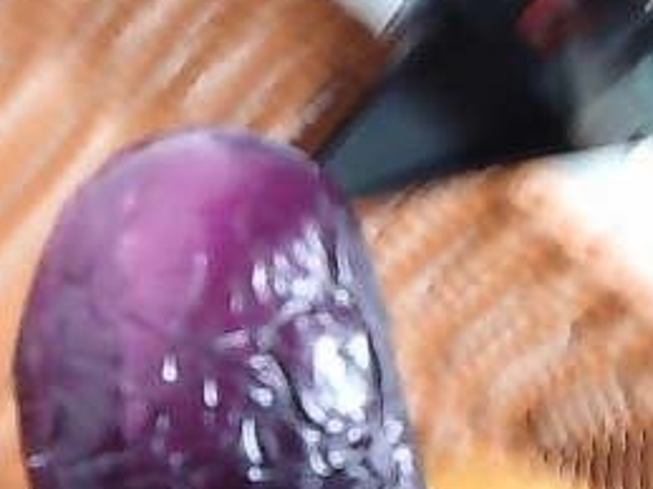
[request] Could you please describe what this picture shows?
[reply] A shiny, rounded purple object that looks like an eggplant is seen close up in front of a blurry brown, streaked surface, with a dark shape behind it.
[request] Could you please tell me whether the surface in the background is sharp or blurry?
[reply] It is blurry.
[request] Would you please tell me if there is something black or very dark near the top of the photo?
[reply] Yes, there is.
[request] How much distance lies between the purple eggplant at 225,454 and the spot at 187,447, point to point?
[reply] roughly 0.003 m
